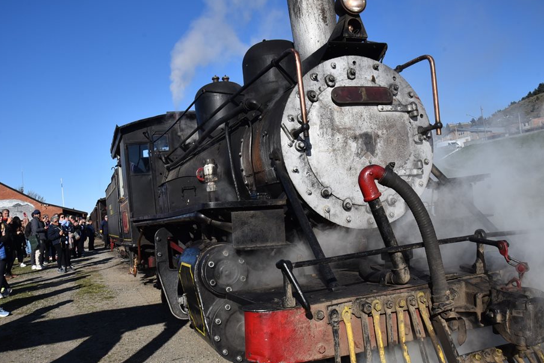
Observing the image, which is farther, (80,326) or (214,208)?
(80,326)

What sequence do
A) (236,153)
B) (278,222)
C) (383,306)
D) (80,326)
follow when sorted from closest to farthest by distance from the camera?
(383,306)
(278,222)
(236,153)
(80,326)

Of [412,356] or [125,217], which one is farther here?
[125,217]

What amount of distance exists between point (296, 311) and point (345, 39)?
1972 millimetres

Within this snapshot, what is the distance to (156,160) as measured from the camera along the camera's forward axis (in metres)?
6.96

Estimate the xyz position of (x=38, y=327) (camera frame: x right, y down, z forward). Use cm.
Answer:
(-311, 194, 553)

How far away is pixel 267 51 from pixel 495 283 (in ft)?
9.26

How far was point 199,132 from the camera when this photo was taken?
17.5 feet

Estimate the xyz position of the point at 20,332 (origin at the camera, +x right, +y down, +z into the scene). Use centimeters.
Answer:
(-322, 193, 530)

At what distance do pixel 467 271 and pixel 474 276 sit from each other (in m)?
0.24

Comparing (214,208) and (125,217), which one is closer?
(214,208)

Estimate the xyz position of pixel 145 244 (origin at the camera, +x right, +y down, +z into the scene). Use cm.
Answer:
(-187, 93, 621)

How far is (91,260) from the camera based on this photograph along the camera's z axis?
15335mm

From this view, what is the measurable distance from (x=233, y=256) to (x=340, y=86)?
141cm

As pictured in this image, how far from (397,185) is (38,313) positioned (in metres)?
6.30

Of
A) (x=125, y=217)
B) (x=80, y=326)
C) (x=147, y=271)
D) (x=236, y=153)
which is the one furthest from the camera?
(x=147, y=271)

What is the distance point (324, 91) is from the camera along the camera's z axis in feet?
9.84

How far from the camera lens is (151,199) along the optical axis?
7202 mm

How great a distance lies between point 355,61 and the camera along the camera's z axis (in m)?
3.14

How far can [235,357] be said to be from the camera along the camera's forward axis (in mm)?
2541

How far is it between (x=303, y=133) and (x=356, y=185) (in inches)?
21.0

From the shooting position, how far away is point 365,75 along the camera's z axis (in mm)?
3169

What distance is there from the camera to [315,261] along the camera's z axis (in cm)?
217
